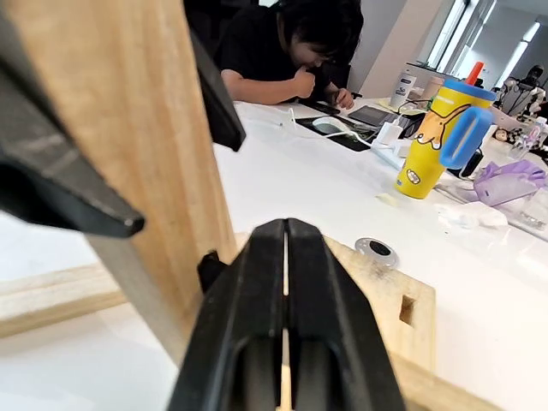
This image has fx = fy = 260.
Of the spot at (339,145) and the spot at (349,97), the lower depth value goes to the spot at (339,145).
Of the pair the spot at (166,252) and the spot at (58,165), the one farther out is the spot at (166,252).
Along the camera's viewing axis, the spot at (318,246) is 8 cm out.
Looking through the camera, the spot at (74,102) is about 5 cm away.
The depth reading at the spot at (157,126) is 7 cm.
